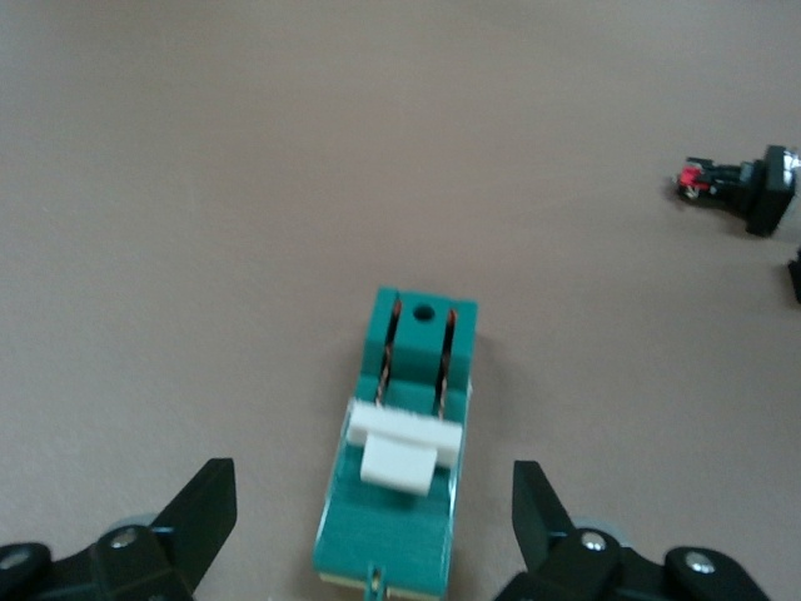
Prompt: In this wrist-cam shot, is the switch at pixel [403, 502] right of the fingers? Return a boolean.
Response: True

